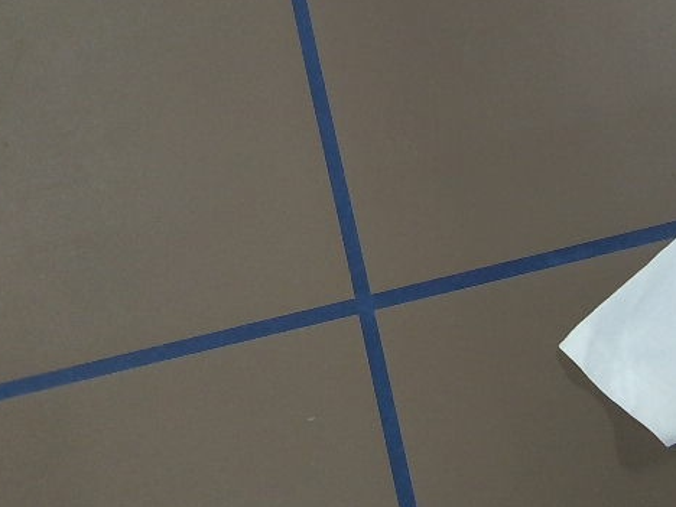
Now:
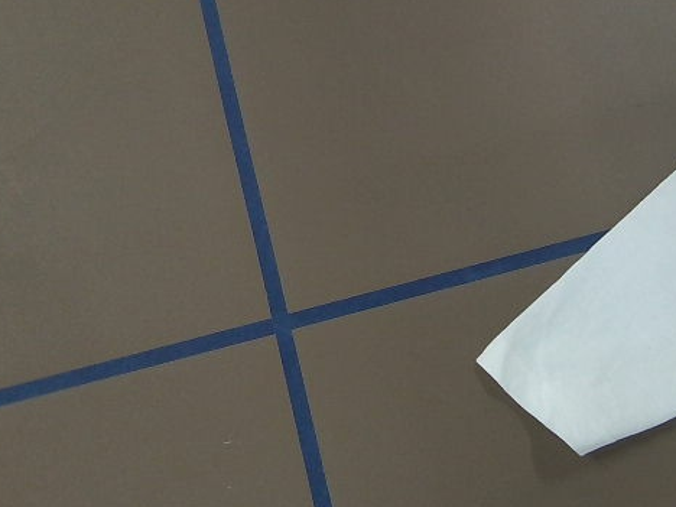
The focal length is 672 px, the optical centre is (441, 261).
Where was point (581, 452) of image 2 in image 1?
[668, 443]
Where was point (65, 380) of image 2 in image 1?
[158, 353]
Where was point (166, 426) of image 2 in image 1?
[253, 401]
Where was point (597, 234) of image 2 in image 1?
out of view
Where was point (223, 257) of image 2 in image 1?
[308, 238]
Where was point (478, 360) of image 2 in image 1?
[561, 346]
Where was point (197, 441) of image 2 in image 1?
[282, 416]
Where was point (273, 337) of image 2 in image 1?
[356, 317]
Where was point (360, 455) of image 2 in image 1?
[440, 437]
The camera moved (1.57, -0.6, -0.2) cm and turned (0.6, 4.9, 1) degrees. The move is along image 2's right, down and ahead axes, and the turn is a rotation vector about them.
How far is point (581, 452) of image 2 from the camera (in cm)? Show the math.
Same point in image 1: (668, 443)
Lens distortion: small
Corrected for the turn = (668, 443) rotated by (-0.6, -4.9, -1) degrees = (609, 443)
Disparity in x = 609 - 581 = 28 px
Pixels from centre = 609 - 441 = 168 px
Depth = (focal length × move right - pixels from centre × move ahead) / disparity = (672 × 1.57 - 168 × (-0.2)) / 28 = (1055.04 - (-33.6)) / 28 = 1088.64 / 28 = 38.9 cm
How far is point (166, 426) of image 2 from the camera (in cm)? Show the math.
Same point in image 1: (253, 401)
Lens distortion: small
Corrected for the turn = (253, 401) rotated by (-0.6, -4.9, -1) degrees = (191, 416)
Disparity in x = 191 - 166 = 25 px
Pixels from centre = 191 - 441 = -250 px
Depth = (focal length × move right - pixels from centre × move ahead) / disparity = (672 × 1.57 - (-250) × (-0.2)) / 25 = (1055.04 - 50) / 25 = 1005.04 / 25 = 40.2 cm
